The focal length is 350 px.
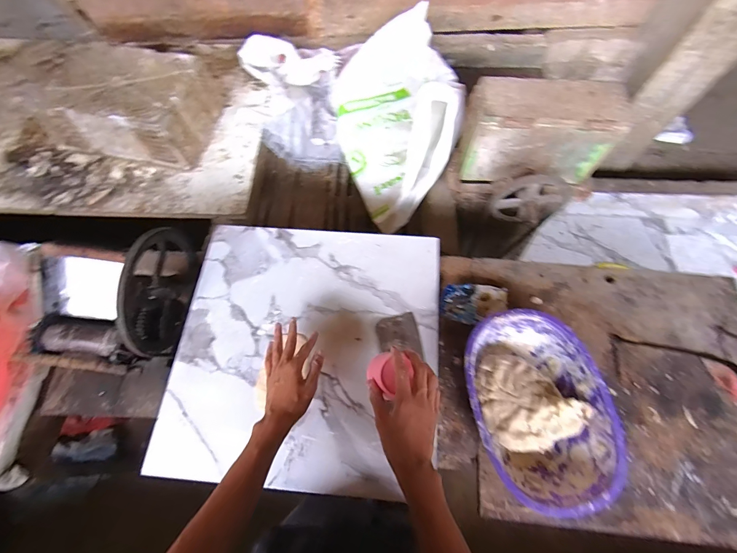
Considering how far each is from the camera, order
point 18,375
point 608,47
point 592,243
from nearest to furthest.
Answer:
point 18,375 < point 608,47 < point 592,243

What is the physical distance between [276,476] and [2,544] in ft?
4.135

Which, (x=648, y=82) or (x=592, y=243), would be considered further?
(x=592, y=243)

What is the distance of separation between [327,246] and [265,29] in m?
1.215

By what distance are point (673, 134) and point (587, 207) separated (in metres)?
0.777

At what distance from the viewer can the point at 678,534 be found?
0.565 m

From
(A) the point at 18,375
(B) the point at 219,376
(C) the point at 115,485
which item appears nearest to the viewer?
(B) the point at 219,376

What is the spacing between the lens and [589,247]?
1.788 metres

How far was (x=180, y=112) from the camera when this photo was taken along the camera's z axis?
106.5 centimetres

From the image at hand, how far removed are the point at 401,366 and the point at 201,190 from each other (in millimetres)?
920

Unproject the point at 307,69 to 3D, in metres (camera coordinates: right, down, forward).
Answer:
(-0.227, -0.759, 1.297)

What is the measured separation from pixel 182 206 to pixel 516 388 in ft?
3.379

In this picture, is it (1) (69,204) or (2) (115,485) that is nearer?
(1) (69,204)

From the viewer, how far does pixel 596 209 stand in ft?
5.815

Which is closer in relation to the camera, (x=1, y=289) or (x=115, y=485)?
(x=1, y=289)

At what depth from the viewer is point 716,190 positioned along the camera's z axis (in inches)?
62.88

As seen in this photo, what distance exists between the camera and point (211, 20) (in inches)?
55.82

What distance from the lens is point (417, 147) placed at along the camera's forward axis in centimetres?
104.3

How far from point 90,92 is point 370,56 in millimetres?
890

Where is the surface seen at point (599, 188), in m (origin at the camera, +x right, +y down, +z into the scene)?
(1.115, -0.422, 1.714)

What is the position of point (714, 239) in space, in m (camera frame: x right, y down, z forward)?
(1.741, -0.183, 1.790)

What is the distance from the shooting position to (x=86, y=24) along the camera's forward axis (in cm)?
140.6

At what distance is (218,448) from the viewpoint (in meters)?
0.610
